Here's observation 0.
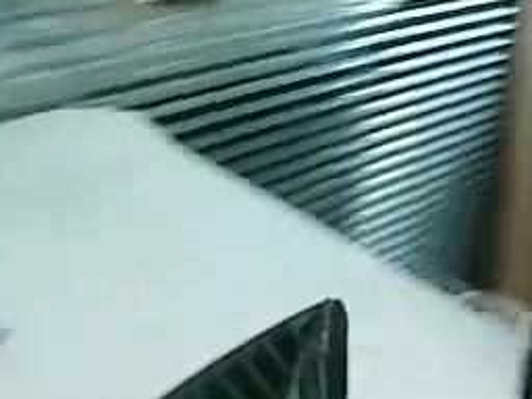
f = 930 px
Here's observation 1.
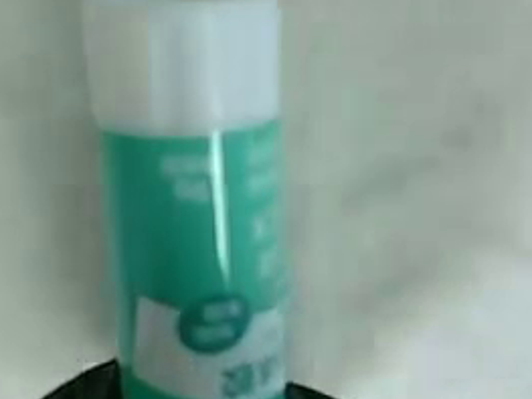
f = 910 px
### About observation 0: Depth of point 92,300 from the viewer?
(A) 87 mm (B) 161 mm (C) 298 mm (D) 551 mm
D

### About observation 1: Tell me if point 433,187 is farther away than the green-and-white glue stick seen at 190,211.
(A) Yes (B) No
A

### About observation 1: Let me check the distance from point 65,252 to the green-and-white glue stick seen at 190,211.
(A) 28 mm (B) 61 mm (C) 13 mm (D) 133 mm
A

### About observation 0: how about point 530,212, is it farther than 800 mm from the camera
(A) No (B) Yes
B

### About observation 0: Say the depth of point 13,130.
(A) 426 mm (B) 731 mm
B

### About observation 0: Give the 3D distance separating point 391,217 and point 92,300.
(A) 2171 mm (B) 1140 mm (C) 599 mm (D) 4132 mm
C

